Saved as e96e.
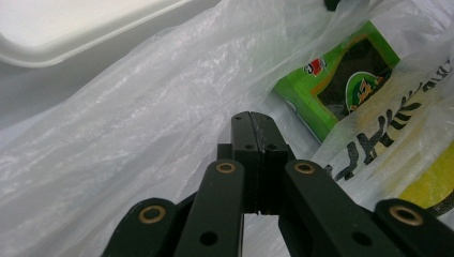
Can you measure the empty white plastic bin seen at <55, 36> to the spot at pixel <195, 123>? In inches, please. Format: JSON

{"estimate_in": 3.0}

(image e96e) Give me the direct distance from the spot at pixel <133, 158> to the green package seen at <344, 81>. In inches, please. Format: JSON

{"estimate_in": 5.2}

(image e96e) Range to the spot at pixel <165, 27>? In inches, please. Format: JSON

{"estimate_in": 5.0}

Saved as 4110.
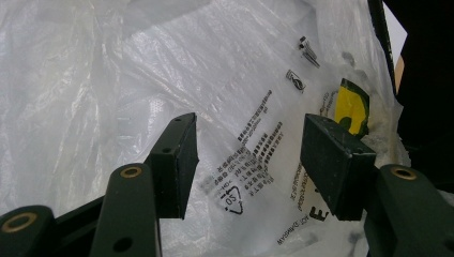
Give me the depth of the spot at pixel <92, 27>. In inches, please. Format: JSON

{"estimate_in": 5.1}

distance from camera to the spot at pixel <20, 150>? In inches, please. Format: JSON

{"estimate_in": 4.0}

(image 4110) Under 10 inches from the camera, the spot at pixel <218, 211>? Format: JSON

{"estimate": true}

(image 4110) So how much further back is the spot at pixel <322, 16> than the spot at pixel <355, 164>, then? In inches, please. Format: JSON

{"estimate_in": 6.6}

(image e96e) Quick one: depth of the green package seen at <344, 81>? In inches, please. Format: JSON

{"estimate_in": 5.8}

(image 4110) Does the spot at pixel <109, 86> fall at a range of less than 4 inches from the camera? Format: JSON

{"estimate": false}

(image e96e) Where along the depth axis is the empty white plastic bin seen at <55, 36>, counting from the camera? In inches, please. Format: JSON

{"estimate_in": 4.2}

